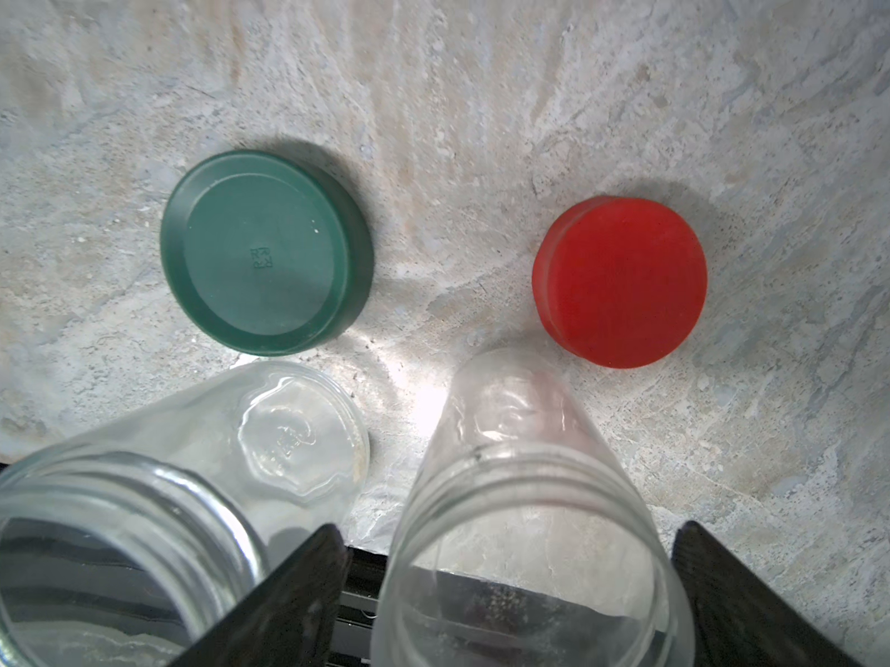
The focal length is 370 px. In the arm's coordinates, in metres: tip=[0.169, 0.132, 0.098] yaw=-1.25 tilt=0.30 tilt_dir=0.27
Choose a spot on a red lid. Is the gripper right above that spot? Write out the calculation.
Red lid: pixel (622, 280)
Where the gripper would land: (499, 403)
Error right in the image ≈ 0.049 m
Error up in the image ≈ 0.059 m
Image right, in the arm's axes = (cos(yaw), sin(yaw)) = (cos(-1.25), sin(-1.25)) = (0.315, -0.949)
Image up, in the arm's axes = (-sin(yaw), cos(yaw)) = (0.949, 0.315)
Move = error right * image right + error up * image up = 0.049 * (0.315, -0.949) + 0.059 * (0.949, 0.315) = (0.071, -0.028) m
Target = tip + move = (0.169, 0.132) + (0.071, -0.028) = (0.240, 0.104) m
Length of the move = sqrt(0.071^2 + (-0.028)^2) = 0.076 m
Lined up (within 0.02 m)? 0.076 >= 0.02, so no
